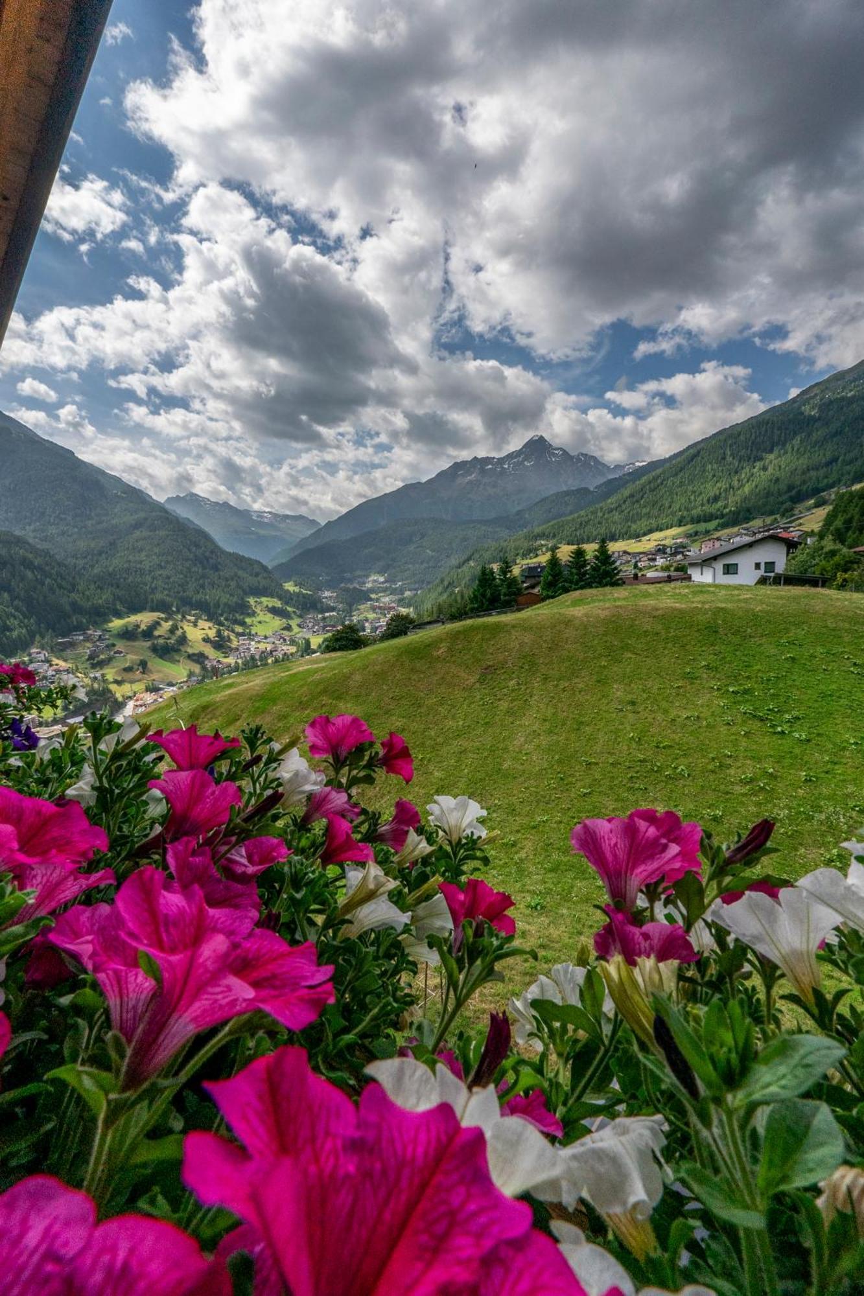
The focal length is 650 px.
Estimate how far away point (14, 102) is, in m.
0.23
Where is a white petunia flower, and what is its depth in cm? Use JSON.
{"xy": [480, 1112], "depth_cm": 19.7}
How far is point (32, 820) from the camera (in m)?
0.21
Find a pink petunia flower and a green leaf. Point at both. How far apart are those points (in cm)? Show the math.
Pink petunia flower: at (187, 968), depth: about 19.9 cm
Green leaf: at (787, 1068), depth: about 19.5 cm
Gap across the image: about 18.4 cm
Depth gap = 19.9 - 19.5 = 0.4 cm
Distance = sqrt(gap across the image^2 + depth gap^2) = sqrt(18.4^2 + 0.4^2) = 18.4 cm
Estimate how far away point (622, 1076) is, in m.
0.21
